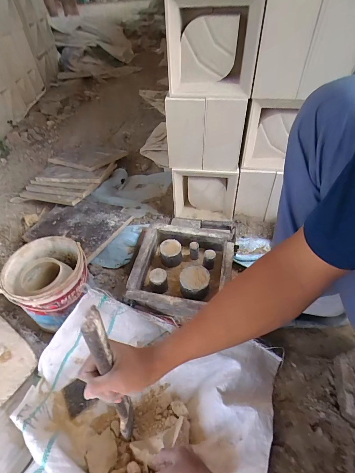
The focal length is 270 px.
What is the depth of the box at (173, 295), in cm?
73.4
